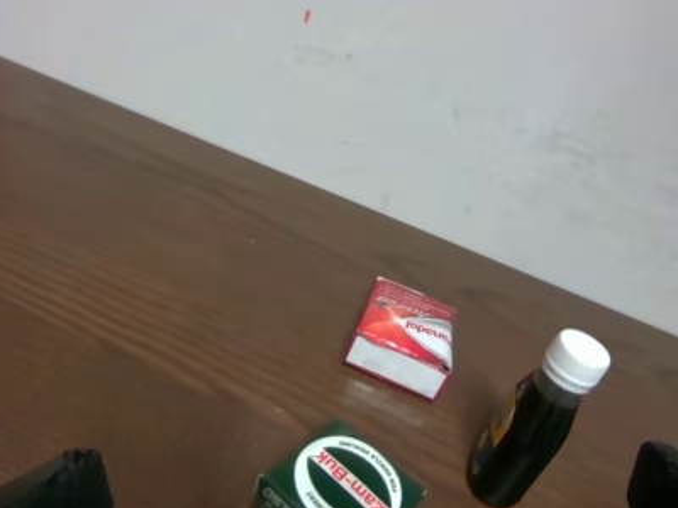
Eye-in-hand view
Scanning the camera image from right to left, does the white cap @ 577,354 show up later than the gripper?
No
Suppose the arm on whichever side of the frame is closer handles the white cap @ 577,354. Is that the left-side arm?
No
